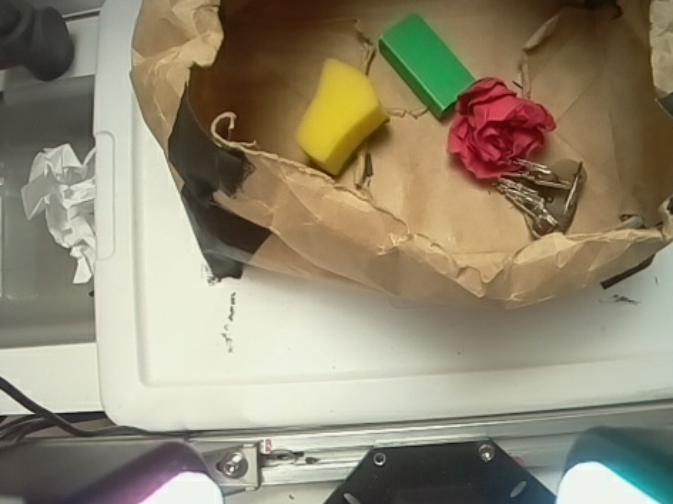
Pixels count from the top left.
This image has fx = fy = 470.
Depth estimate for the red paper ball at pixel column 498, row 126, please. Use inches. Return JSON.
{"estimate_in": 10.0}
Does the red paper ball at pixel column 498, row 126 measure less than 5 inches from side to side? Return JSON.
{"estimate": true}
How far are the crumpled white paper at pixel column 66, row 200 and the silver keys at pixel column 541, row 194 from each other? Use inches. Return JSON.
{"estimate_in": 12.6}
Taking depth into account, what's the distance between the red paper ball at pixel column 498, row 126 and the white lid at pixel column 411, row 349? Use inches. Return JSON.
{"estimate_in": 5.4}
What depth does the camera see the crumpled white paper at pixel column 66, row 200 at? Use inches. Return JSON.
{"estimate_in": 12.6}
